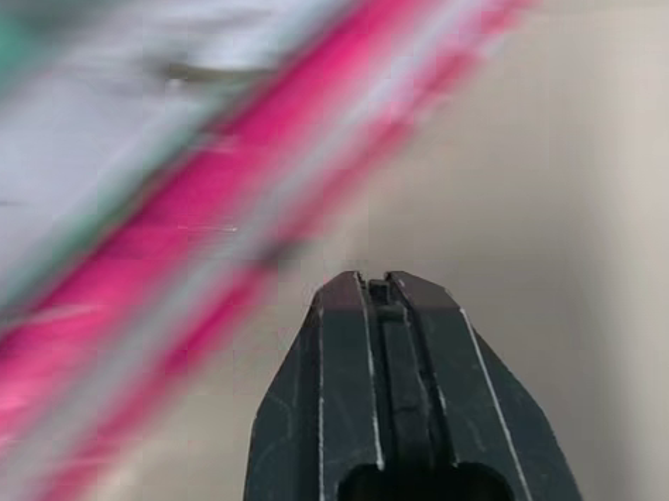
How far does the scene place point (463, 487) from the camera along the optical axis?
0.06m

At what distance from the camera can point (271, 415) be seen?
6.3 cm

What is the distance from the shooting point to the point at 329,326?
71 millimetres

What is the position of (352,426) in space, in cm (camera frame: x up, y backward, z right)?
(-1.9, -5.9, 0.2)

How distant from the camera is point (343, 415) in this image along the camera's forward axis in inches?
2.38

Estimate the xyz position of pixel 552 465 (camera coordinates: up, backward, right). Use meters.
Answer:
(-0.022, -0.059, 0.023)

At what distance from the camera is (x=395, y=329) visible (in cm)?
7.3

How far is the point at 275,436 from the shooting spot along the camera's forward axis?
61 millimetres

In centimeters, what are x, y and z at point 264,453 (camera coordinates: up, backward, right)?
(-2.2, -6.0, -0.8)

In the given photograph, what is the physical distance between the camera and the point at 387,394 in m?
0.06

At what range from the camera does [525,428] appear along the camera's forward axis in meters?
0.06

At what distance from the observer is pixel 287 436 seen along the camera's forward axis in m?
0.06

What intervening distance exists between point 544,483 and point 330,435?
2.2 cm
